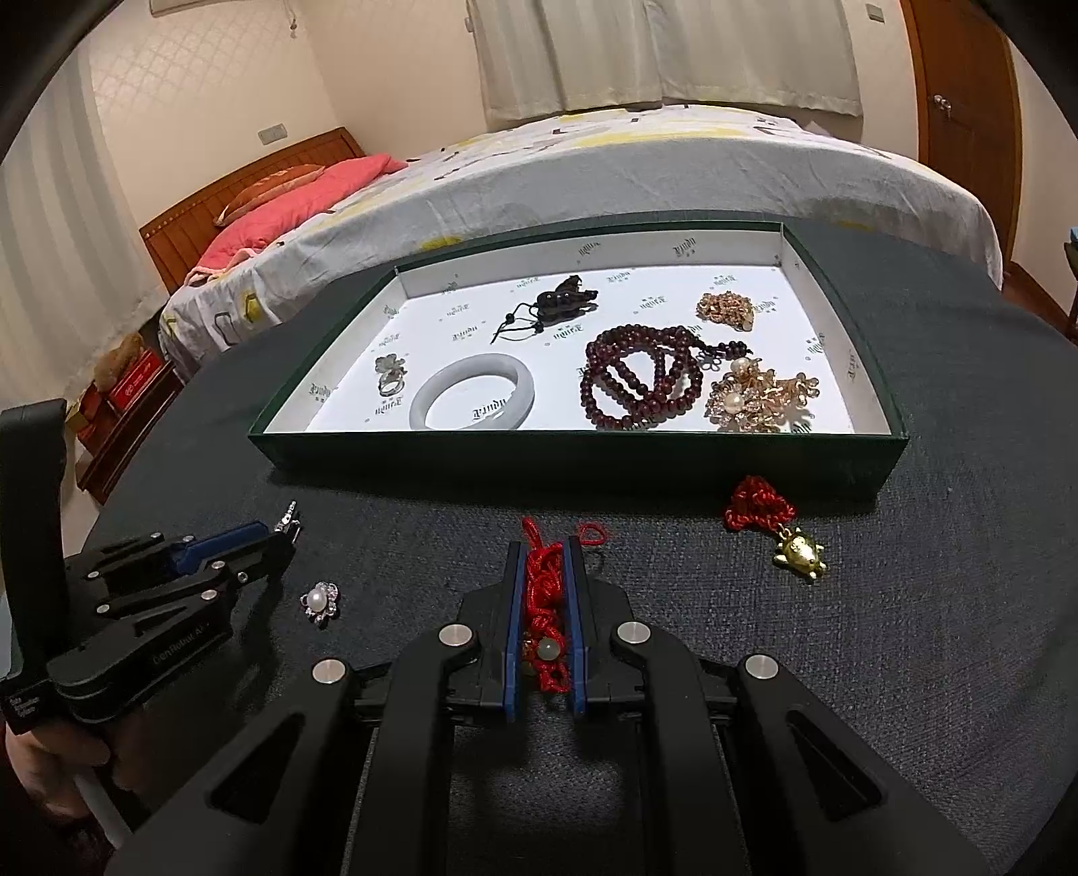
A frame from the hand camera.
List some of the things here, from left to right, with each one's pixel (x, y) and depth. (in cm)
red pillow: [263, 225], 89.6 cm
red pillow: [280, 182], 100.3 cm
green jewelry box: [345, 407], 25.3 cm
white jade bangle: [517, 408], 19.9 cm
bed: [584, 165], 42.2 cm
dark red bead bracelet: [677, 385], 18.9 cm
gold turtle pendant: [797, 551], 11.9 cm

